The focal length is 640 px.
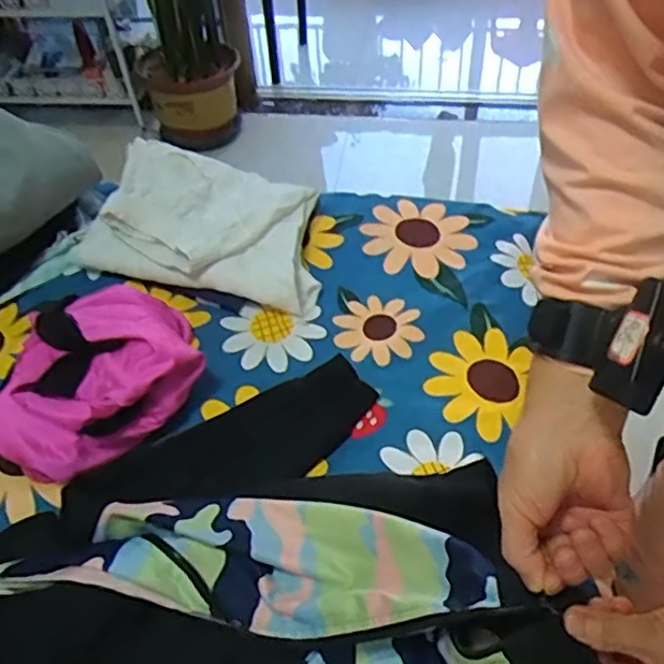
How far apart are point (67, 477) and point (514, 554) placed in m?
0.452

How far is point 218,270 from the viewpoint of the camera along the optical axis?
2.633 ft

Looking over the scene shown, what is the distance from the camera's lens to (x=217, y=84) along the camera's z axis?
2.053 metres

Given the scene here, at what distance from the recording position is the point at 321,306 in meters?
0.813

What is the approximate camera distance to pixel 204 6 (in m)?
2.077

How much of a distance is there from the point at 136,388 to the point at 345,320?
0.886 feet

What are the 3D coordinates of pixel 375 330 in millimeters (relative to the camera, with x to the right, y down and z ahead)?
(53, -2, 780)

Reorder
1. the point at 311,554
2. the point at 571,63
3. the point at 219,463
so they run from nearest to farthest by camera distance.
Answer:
the point at 571,63
the point at 311,554
the point at 219,463

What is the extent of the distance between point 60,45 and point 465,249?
76.17 inches

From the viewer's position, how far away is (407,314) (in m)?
0.790

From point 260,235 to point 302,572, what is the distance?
443mm

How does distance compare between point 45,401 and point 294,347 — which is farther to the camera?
point 294,347

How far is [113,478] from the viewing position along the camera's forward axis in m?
0.636

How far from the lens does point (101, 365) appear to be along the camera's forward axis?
2.169 feet

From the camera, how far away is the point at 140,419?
0.670 metres

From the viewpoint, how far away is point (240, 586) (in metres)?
0.547

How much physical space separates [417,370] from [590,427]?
0.373 metres

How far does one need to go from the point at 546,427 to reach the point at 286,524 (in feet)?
0.887

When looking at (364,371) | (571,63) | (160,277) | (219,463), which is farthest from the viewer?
(160,277)

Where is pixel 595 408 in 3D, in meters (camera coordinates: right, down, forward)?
(0.153, 0.044, 0.365)

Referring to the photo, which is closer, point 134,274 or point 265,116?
point 134,274

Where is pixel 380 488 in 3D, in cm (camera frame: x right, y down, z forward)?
(4.5, 14.3, 58.8)

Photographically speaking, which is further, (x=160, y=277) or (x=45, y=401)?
(x=160, y=277)
